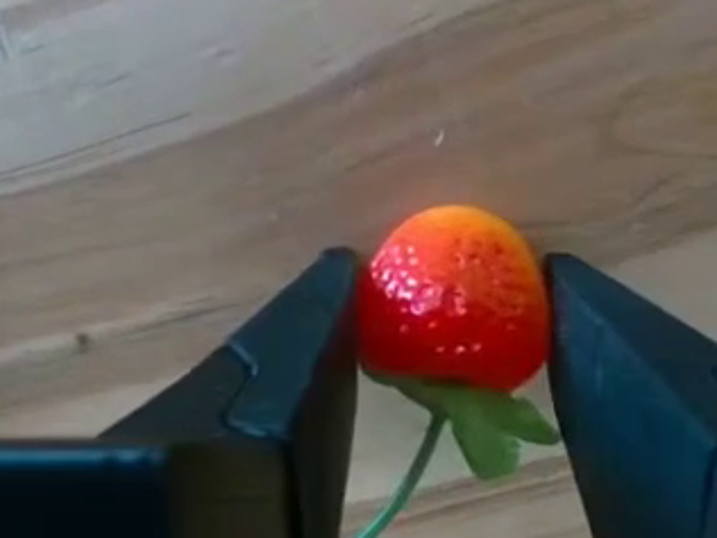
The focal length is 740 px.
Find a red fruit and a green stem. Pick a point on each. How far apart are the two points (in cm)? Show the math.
Red fruit: pixel (450, 289), depth ≈ 9.5 cm
Green stem: pixel (380, 523), depth ≈ 12.3 cm
Offset in the image plane ≈ 4.5 cm
Depth offset = 12.3 − 9.5 = 2.8 cm
Straight-line distance = √(offset in the image plane² + depth offset²) = √(4.5² + 2.8²) = 5.3 cm
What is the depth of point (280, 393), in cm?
6.4
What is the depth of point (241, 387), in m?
0.065
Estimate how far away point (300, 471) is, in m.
0.064
